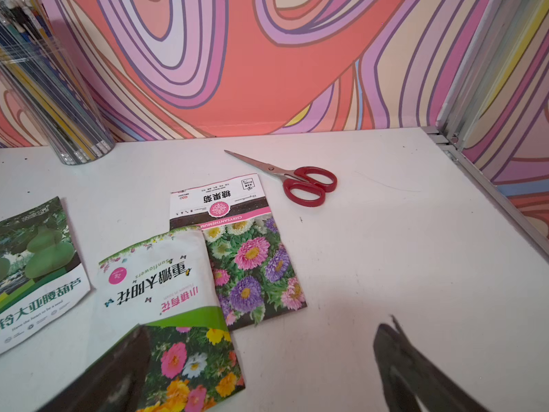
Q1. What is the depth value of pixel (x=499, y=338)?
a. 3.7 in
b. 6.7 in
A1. b

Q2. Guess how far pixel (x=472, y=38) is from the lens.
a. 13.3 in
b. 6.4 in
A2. a

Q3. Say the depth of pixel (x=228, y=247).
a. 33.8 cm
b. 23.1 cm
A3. b

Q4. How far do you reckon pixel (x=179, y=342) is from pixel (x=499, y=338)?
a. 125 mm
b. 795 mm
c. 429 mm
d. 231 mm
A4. d

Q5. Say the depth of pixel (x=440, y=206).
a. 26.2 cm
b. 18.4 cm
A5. a

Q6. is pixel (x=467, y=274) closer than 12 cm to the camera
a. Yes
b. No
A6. b

